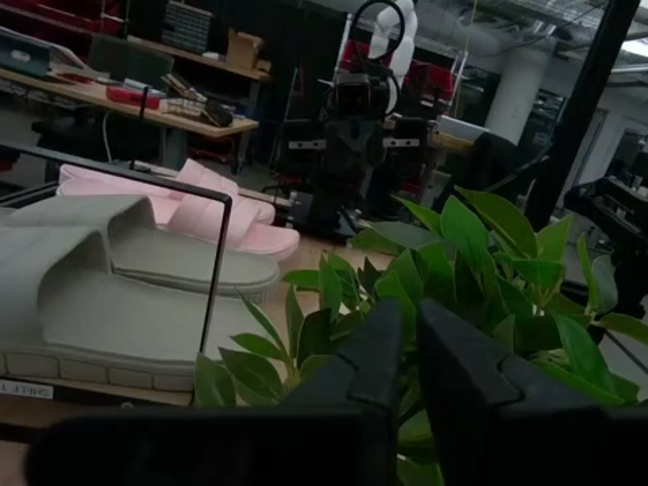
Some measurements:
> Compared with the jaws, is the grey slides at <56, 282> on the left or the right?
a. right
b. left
b
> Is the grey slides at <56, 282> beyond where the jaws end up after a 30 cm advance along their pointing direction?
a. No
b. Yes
a
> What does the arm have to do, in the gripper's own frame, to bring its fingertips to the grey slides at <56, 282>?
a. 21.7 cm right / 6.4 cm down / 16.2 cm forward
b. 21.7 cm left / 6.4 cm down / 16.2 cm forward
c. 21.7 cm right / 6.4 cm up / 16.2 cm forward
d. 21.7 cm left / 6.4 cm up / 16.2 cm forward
b
